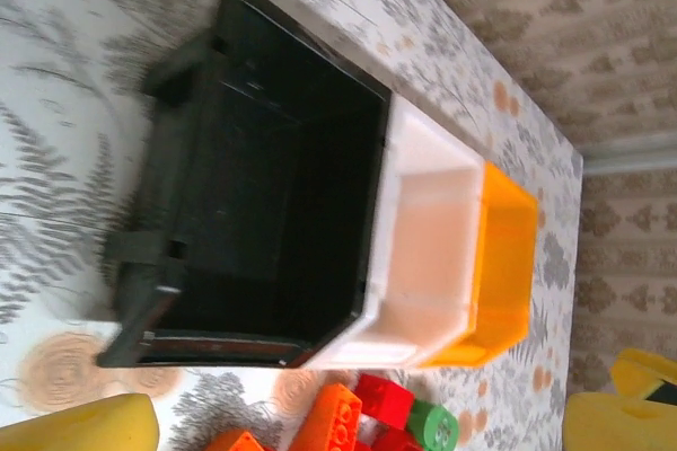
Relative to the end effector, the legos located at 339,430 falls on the left.
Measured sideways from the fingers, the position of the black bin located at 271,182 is 2.6 inches to the left.
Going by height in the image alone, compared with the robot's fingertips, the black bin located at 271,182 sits higher.
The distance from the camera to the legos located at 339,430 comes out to 12.6 inches.
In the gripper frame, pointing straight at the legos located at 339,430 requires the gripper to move down.
